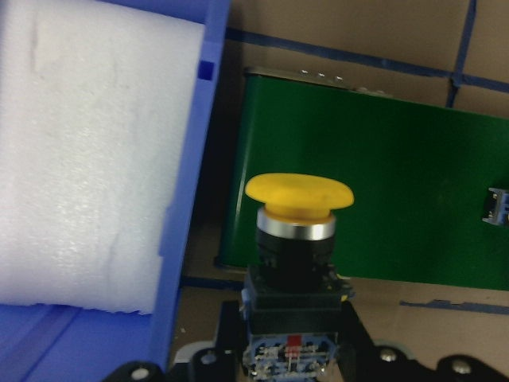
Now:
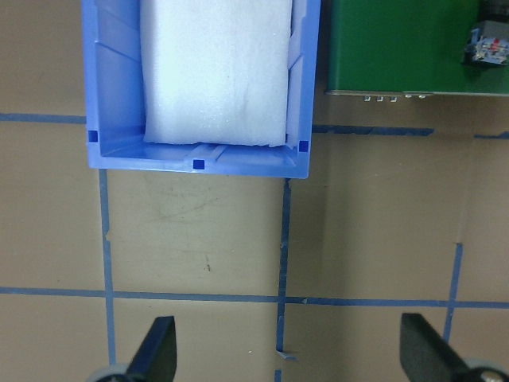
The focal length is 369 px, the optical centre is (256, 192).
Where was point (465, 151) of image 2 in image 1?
[387, 320]
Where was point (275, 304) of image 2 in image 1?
out of view
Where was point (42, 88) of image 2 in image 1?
out of view
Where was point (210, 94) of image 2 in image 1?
[60, 243]
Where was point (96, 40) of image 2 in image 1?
out of view
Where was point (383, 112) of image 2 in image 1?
hidden
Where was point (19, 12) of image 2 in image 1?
out of view
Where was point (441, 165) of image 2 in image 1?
hidden
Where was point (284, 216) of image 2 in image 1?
out of view
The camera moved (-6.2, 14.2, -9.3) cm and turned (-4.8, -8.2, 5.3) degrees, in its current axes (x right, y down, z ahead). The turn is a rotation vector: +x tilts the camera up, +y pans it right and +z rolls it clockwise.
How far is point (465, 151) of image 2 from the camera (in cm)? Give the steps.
In image 1: (387, 320)
Lens distortion: small
Corrected for the turn = (387, 320) rotated by (4.8, 8.2, -5.3) degrees = (457, 278)
Parallax in y = 278 - 151 = 127 px
Pixels from centre = 278 - 192 = 86 px
Depth = (focal length · move down - pixels from centre · move ahead) / parallax = (369 · 14.2 - 86 · (-9.3)) / 127 = (5239.8 - (-799.8)) / 127 = 6039.6 / 127 = 47.6 cm
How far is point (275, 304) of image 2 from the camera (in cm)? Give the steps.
In image 1: out of view, so can't triangulate
Depth by eye ≈ 51.8 cm
